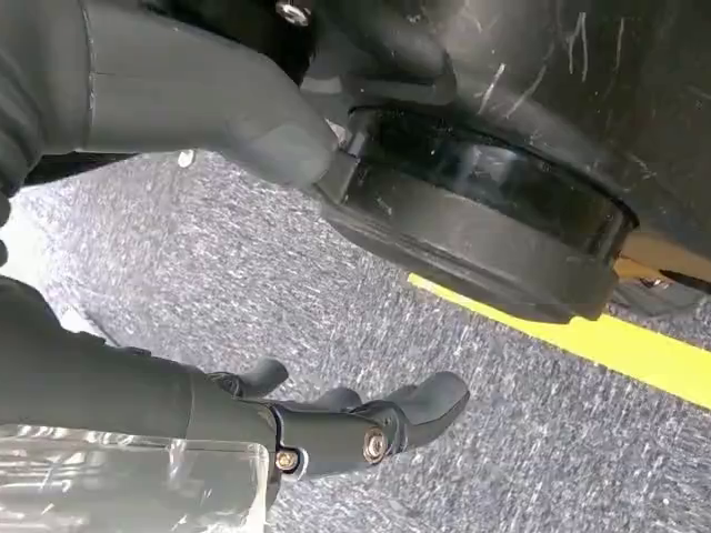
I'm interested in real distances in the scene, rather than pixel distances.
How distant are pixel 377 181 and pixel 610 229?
2.75 inches

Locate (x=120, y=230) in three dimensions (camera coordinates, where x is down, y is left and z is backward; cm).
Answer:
(-8.5, 55.5, -111.3)

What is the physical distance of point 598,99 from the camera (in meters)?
0.119

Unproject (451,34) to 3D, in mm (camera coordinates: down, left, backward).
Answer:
(-53, -22, -110)

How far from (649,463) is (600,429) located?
54mm

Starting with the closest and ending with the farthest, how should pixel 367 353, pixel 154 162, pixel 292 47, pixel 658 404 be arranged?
pixel 292 47 < pixel 658 404 < pixel 367 353 < pixel 154 162

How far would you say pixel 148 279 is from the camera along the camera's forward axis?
103.3 cm

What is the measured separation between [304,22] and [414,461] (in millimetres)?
627

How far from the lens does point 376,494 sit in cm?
66.7

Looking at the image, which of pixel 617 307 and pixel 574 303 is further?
pixel 617 307

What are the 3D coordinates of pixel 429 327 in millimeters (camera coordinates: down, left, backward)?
(83, -101, -666)

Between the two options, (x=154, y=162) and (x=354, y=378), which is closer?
(x=354, y=378)

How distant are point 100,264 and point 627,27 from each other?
48.31 inches

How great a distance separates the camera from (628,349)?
53.7cm

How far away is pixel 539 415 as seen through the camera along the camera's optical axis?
1.883 ft

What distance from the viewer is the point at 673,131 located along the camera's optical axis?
0.432ft

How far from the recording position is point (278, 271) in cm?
83.6

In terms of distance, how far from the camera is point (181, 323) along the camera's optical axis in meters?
0.953

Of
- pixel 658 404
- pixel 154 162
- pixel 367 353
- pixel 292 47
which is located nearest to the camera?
pixel 292 47

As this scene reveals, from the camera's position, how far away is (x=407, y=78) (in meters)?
0.124

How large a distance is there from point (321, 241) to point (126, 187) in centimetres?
61.4

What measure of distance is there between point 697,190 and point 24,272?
1.552 meters
